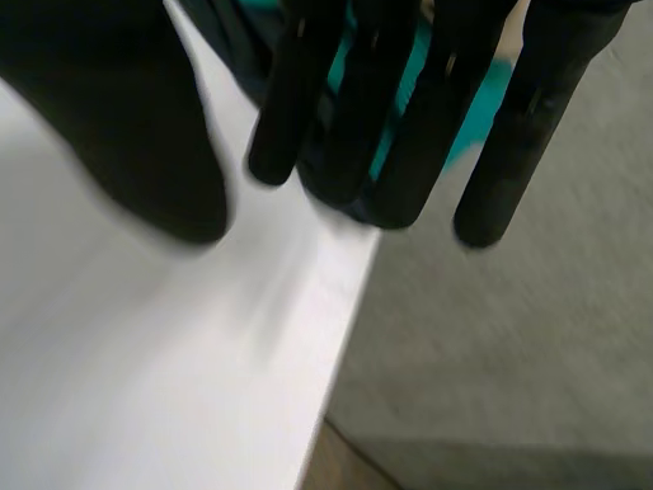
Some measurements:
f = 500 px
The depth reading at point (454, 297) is 90.7 centimeters.
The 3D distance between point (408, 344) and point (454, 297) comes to 16.6 centimeters.
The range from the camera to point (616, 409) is 96.9 centimeters.
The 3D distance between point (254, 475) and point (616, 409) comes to 99.9 centimeters.
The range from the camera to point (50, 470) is 13.9 centimeters.
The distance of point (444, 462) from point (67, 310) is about 127.9 centimeters.
